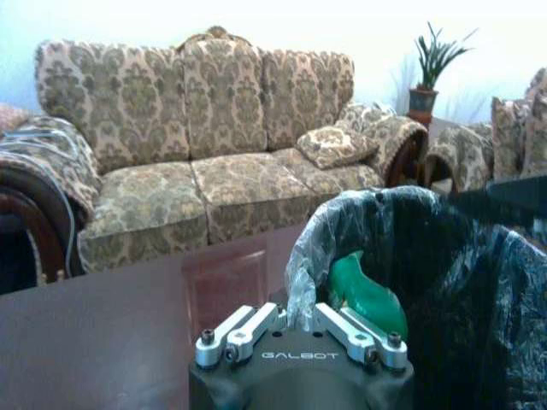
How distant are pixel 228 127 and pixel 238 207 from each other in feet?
2.135

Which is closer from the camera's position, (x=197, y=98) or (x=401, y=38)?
(x=197, y=98)

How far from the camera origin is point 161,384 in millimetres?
573

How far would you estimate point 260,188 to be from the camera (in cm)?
143.8

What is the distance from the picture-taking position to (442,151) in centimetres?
161.5

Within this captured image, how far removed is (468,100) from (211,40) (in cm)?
309.5

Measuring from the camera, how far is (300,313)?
0.188m

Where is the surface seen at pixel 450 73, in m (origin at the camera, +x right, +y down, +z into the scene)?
(1.916, -1.088, 3.024)

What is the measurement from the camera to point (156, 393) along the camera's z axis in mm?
560

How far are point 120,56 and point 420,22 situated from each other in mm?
2635

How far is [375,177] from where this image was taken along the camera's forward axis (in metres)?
1.709

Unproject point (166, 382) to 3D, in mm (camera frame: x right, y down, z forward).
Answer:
(-231, 277, 577)

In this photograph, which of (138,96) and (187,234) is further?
(138,96)

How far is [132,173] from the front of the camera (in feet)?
5.079

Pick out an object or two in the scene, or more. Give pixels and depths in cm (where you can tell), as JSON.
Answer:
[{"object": "bin", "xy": [462, 282], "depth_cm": 26.3}, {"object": "green bottle", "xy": [367, 295]}]

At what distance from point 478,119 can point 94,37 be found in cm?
395.9

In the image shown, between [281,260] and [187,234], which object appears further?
[187,234]

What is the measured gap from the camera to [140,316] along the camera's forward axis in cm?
71.3
